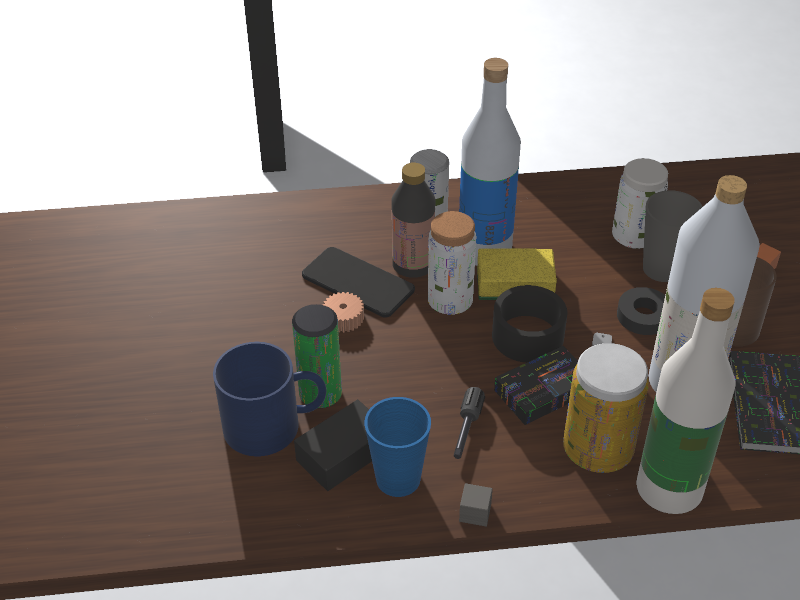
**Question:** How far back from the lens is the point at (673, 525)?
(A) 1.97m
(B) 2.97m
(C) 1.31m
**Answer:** C

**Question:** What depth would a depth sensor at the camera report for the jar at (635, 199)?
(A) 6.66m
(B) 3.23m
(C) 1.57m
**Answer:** C

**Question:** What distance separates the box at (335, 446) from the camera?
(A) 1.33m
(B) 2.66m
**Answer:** A

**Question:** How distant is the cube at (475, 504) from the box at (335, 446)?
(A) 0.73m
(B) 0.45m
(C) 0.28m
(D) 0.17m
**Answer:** D

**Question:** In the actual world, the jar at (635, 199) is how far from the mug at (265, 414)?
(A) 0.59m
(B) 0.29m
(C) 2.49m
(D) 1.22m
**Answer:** A

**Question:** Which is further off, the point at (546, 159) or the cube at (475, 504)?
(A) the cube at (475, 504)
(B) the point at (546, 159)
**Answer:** B

